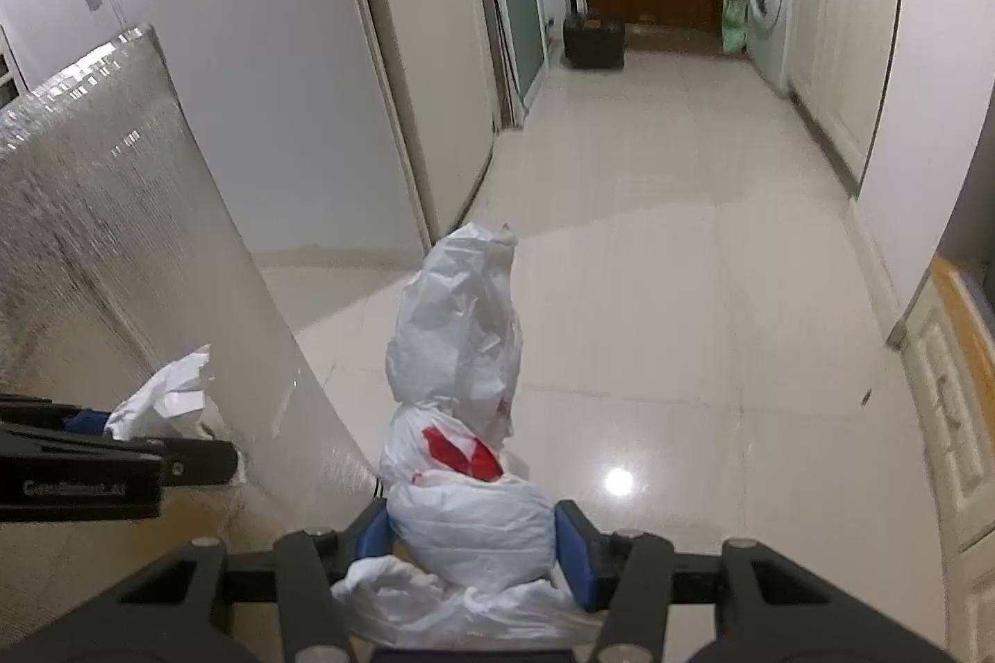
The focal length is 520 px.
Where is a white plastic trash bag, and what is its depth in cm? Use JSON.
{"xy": [467, 402], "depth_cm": 15.6}
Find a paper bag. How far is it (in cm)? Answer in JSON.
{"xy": [165, 398], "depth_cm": 18.3}
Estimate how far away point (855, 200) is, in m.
1.046
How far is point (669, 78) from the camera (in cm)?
178.4
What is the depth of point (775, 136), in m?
1.416
